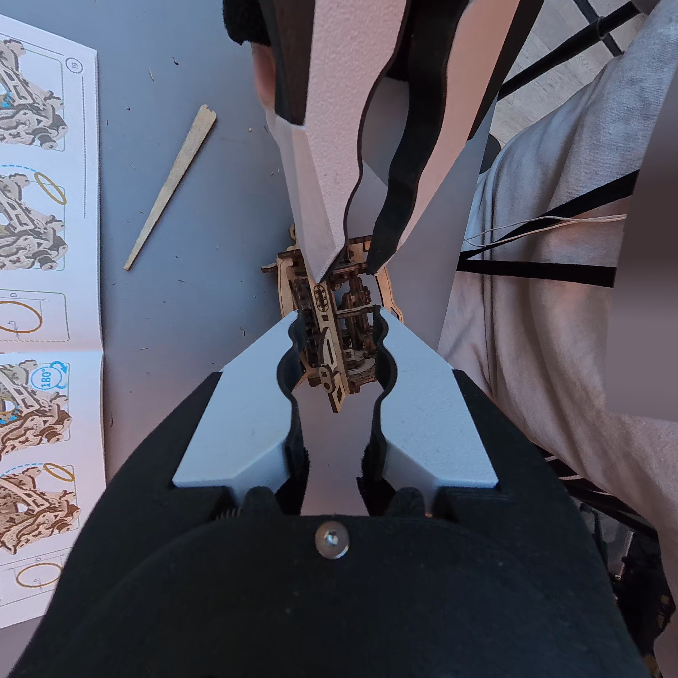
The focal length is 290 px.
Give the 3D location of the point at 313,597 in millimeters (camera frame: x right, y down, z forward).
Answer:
(-4, 39, 44)

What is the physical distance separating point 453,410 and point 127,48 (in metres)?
0.232

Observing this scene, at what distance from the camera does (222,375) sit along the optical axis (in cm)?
9.3

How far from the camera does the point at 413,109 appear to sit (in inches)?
4.14

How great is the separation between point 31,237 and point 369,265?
0.163 m

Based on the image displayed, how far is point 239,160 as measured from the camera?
0.181 meters

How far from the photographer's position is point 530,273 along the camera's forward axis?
24.0cm

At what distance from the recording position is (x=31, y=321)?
0.473 feet

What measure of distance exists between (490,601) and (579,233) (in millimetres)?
268

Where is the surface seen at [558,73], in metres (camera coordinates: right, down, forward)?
(1.037, -1.255, 1.360)

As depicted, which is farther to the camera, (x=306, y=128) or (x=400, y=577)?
(x=306, y=128)

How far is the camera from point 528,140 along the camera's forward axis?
27.2 cm

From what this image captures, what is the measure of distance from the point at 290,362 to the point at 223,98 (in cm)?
17.4

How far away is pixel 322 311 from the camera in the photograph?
142 millimetres

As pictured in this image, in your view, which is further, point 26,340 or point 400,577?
point 26,340

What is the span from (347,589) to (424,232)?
25.8 centimetres

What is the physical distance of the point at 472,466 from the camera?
6.6 cm

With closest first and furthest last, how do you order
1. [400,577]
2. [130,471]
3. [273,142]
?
1. [400,577]
2. [130,471]
3. [273,142]

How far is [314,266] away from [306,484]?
0.610 ft

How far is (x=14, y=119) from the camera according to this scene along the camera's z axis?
5.33 inches

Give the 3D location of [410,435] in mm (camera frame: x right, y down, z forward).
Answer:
(18, 24, 73)

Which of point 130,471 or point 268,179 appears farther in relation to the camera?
point 268,179

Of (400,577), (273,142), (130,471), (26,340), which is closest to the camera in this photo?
(400,577)
